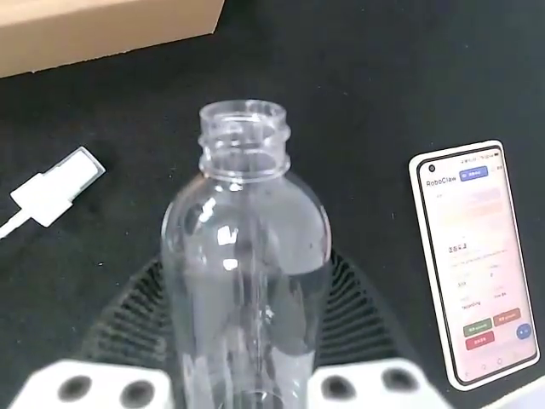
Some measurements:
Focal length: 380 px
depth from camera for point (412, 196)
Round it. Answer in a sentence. In this image, the depth of point (412, 196) is roughly 26 cm.
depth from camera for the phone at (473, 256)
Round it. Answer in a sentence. In this image, the depth of the phone at (473, 256) is roughly 27 cm.
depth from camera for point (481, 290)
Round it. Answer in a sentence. In this image, the depth of point (481, 290) is roughly 27 cm.
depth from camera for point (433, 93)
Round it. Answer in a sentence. In this image, the depth of point (433, 93) is roughly 27 cm.
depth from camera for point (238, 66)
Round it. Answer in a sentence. In this image, the depth of point (238, 66) is roughly 24 cm.
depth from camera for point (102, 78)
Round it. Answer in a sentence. In this image, the depth of point (102, 78) is roughly 22 cm.
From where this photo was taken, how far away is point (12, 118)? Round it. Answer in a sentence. The distance from the camera to point (12, 118) is 20 cm.
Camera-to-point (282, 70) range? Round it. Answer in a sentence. The depth of point (282, 70) is 24 cm.
